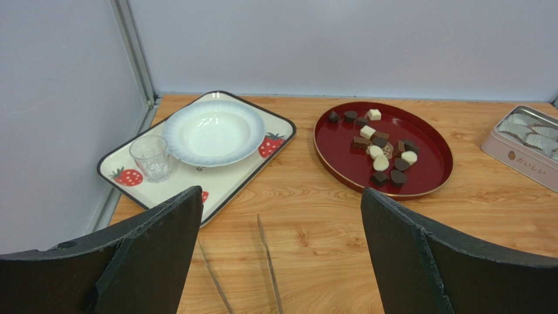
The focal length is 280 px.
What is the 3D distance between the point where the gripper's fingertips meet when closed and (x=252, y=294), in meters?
0.313

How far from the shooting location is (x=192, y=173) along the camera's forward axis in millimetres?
550

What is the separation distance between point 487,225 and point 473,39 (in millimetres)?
475

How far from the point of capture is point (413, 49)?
715 mm

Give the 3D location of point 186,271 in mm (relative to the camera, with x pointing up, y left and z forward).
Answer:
(-50, 43, 126)

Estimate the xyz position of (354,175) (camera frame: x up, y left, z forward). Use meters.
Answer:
(-0.031, -0.145, 0.575)

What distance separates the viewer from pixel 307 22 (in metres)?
0.661

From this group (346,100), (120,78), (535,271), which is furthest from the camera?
(346,100)

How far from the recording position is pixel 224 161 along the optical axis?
537 mm

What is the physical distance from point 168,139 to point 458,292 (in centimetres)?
56.2

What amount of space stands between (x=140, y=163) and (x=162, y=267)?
0.440m

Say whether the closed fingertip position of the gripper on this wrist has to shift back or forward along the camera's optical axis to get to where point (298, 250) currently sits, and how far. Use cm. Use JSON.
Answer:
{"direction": "forward", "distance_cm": 30.7}

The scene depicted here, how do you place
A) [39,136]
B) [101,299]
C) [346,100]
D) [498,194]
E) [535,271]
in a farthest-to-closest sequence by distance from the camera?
[346,100], [498,194], [39,136], [101,299], [535,271]

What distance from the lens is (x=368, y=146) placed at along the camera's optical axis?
2.039ft

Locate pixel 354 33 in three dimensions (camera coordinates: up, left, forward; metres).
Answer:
(0.305, -0.174, 0.682)

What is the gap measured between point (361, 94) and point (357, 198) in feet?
1.238

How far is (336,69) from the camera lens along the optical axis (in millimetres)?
745

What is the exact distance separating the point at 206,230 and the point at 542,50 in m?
0.933

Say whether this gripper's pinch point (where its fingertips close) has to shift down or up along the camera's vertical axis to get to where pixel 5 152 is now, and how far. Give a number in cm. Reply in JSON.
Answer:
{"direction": "up", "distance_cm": 2.8}

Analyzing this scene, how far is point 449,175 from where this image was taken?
560 mm

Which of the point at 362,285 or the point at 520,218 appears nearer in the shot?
the point at 362,285

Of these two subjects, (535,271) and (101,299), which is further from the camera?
(101,299)

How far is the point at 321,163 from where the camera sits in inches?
23.10

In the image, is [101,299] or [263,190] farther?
[263,190]

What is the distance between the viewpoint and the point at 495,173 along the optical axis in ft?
1.993

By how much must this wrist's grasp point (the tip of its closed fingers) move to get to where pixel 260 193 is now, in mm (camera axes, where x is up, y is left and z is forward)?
(-44, 41, 384)

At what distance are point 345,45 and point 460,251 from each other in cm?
70.9
